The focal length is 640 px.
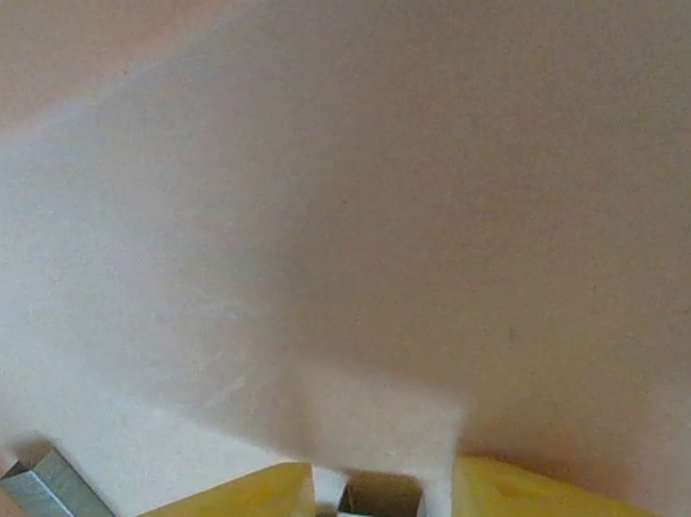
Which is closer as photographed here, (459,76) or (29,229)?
(459,76)

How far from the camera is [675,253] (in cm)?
6.8

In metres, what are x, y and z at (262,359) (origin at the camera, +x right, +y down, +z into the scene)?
(-0.012, 0.015, 0.092)

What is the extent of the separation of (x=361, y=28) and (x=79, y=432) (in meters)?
0.087

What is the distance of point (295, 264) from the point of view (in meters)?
0.083

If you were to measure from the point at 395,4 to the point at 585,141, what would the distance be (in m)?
0.024

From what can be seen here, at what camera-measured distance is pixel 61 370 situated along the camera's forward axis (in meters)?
0.107

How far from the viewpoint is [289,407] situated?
3.72 inches

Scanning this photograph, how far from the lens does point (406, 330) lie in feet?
0.270

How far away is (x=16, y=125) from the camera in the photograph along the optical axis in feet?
0.288

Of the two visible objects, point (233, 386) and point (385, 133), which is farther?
point (233, 386)

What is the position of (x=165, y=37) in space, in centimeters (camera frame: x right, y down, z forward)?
(-2.1, -2.6, 7.5)

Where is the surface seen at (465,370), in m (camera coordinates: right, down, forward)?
(0.016, 0.015, 0.083)

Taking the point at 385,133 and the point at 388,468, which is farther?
the point at 388,468

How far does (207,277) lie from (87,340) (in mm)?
28

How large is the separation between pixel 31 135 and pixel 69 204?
0.034 feet

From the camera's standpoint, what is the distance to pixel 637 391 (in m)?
0.077

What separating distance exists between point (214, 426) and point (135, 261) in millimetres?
30

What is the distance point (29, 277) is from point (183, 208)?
1.31 inches

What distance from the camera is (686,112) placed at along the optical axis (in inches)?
2.40

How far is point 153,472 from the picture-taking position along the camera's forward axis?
0.364 feet
